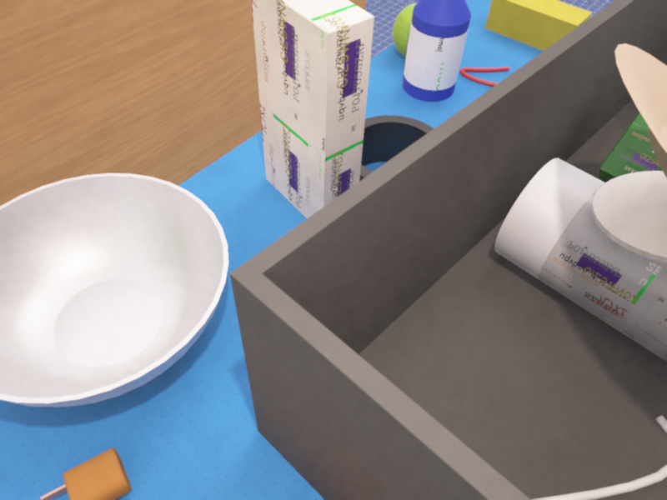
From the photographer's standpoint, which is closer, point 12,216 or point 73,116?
point 12,216

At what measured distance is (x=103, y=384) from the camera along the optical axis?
1.227 ft

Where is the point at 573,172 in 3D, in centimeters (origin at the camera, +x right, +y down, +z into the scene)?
(17.8, -5.8, 41.3)

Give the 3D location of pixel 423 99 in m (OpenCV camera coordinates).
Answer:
(0.100, -0.168, 0.619)

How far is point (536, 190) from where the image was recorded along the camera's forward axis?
405mm

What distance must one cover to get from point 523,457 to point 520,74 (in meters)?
0.245

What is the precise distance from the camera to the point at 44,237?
1.406ft

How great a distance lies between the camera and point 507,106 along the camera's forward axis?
34.8cm

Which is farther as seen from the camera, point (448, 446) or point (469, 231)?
point (469, 231)

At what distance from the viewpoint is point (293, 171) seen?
18.63 inches

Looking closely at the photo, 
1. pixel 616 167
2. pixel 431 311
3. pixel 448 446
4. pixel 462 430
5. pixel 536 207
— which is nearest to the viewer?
pixel 448 446

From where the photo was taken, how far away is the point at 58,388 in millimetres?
366

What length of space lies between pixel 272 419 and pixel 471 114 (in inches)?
8.34

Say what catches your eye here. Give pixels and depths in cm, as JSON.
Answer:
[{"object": "box", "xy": [312, 96], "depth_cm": 39.2}, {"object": "bowl", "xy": [102, 286], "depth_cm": 43.6}, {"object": "block", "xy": [534, 20], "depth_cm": 68.3}]

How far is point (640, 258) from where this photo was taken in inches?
14.55

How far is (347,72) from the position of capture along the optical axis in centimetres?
37.5

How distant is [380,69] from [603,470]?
1.581 feet

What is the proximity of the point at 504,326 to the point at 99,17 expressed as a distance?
0.539 metres
